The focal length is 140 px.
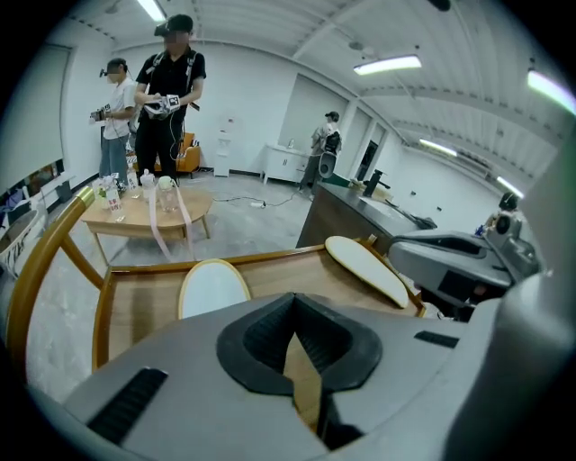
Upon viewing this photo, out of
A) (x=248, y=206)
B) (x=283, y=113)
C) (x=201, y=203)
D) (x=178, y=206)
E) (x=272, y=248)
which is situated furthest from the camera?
(x=283, y=113)

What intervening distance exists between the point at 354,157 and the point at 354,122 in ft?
3.413

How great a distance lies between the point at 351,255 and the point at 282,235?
1205 mm

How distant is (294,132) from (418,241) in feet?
11.191

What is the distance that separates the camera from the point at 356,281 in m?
0.299

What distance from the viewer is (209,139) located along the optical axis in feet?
7.077

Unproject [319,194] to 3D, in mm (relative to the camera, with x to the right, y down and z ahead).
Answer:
(145, -177, 692)

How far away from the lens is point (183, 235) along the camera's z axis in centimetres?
63.3

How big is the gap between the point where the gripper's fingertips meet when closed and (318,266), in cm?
20.7

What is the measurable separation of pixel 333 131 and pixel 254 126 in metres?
1.560

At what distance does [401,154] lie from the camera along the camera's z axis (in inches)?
154.12

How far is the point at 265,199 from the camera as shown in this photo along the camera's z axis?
6.952 feet

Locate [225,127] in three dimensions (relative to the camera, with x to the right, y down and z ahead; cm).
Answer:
(-121.1, -184.5, 198.8)

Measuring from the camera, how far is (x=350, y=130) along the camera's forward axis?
3.097 meters

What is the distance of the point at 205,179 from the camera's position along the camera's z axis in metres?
2.137

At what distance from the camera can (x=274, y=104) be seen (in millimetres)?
2168

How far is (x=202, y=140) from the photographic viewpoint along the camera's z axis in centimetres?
212.1

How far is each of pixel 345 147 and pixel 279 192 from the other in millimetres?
2528

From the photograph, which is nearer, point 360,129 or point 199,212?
point 199,212

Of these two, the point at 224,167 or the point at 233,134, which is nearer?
the point at 233,134

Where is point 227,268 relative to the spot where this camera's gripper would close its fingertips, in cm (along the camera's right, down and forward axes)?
(-11.7, 1.4, 10.1)

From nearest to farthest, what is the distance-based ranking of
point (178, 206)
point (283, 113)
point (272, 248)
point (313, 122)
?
point (178, 206) → point (272, 248) → point (283, 113) → point (313, 122)

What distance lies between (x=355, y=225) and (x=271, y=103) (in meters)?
3.054

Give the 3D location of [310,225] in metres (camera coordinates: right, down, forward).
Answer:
(0.104, -0.019, 0.786)

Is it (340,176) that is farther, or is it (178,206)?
(340,176)

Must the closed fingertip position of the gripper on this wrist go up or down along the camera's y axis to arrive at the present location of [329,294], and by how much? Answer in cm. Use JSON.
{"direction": "down", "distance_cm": 8.1}

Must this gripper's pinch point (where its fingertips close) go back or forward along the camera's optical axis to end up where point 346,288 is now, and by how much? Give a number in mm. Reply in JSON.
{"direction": "forward", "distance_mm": 166}
